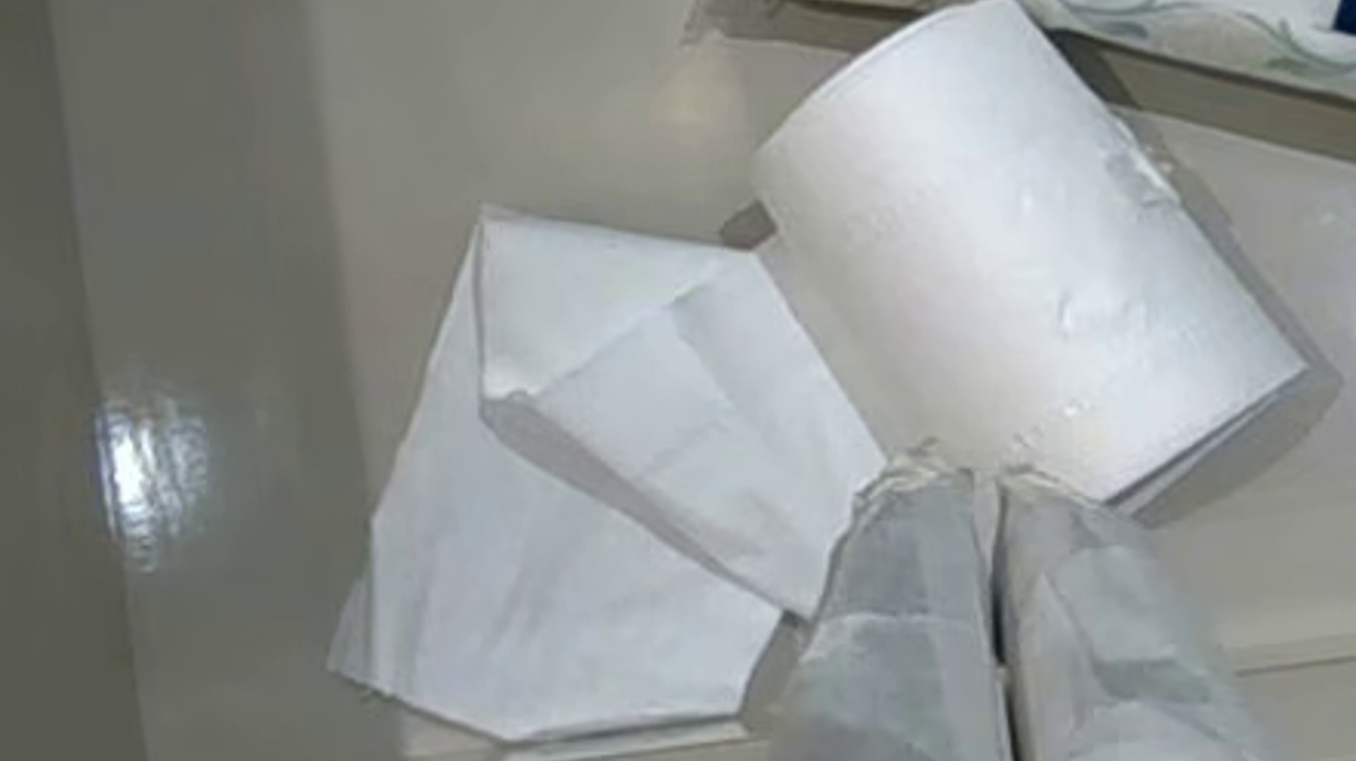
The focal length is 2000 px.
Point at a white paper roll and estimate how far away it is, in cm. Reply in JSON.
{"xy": [1037, 315], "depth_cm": 39.1}
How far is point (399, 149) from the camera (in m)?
0.453
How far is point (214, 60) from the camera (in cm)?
45.6
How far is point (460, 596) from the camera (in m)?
0.439
